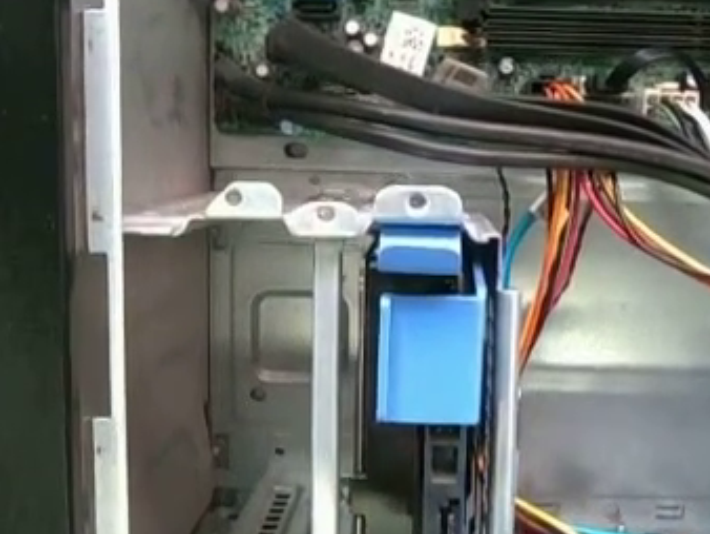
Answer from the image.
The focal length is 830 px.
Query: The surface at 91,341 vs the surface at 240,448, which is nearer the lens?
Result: The surface at 91,341.
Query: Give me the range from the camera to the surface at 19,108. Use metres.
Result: About 0.150 m.
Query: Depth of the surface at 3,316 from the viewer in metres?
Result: About 0.156 m.
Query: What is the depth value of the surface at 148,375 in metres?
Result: About 0.251 m.
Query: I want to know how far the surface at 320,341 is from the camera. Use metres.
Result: About 0.173 m.
